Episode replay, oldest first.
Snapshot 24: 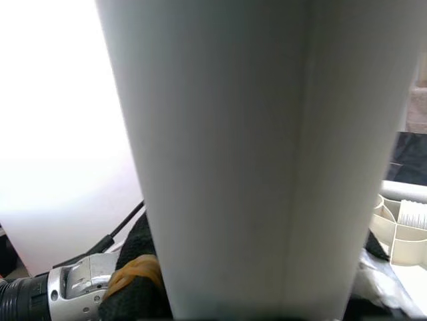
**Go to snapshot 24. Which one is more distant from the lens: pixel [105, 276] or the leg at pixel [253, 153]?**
pixel [105, 276]

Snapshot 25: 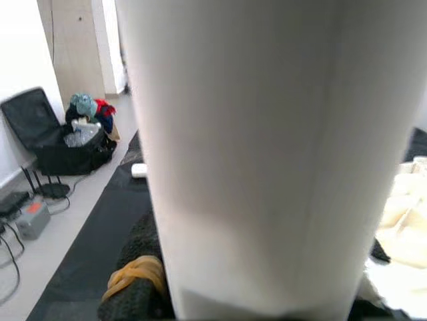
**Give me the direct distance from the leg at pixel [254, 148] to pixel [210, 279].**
2.8 centimeters

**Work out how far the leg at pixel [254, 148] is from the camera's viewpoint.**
4.0 centimeters

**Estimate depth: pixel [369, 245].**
5.1 centimeters

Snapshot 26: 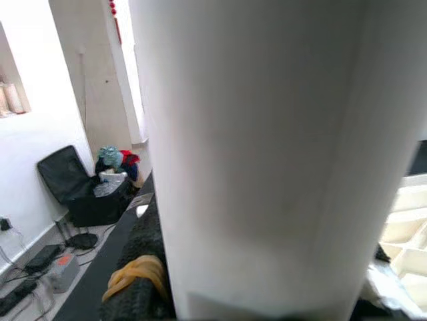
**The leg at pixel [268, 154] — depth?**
3.9 centimeters

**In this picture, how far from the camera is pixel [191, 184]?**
4.5 centimeters

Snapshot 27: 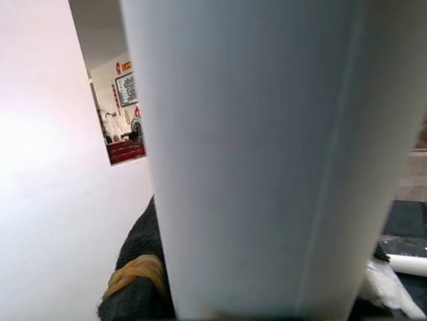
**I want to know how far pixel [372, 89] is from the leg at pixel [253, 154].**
2.0 centimeters

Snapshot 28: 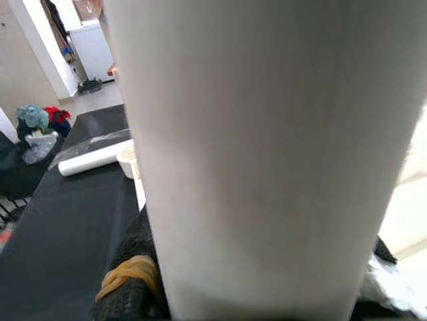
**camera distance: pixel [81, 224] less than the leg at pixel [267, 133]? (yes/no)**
no

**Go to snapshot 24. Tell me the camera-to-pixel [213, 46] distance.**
4.3 centimeters

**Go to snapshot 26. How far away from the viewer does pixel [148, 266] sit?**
6.1 centimeters

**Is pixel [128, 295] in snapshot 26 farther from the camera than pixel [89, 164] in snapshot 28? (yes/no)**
no

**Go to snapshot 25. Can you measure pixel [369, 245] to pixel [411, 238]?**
39.7 centimeters

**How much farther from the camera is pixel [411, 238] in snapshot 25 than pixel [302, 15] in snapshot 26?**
32.7 centimeters

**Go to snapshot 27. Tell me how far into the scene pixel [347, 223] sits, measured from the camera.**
5.3 centimeters

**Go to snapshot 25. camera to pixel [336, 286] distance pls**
5.1 centimeters

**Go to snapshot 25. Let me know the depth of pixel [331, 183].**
4.1 centimeters

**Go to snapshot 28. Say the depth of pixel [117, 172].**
47.9 centimeters

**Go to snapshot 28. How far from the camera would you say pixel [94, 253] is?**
33.7 centimeters

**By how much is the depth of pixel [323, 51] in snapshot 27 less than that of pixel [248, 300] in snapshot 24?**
2.4 centimeters

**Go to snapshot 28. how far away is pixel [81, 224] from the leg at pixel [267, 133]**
41.4 centimeters

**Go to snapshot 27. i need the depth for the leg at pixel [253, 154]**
4.3 centimeters

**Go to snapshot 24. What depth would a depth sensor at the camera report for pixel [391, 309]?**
6.5 centimeters

